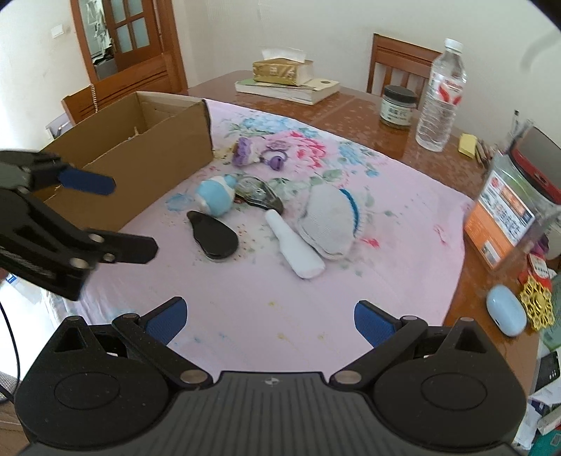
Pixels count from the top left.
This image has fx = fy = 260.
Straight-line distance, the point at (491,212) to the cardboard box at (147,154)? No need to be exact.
16 inches.

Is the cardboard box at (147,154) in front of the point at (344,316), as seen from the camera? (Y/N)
N.

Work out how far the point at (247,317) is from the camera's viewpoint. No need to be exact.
9 inches.

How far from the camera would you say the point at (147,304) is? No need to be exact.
9 inches.

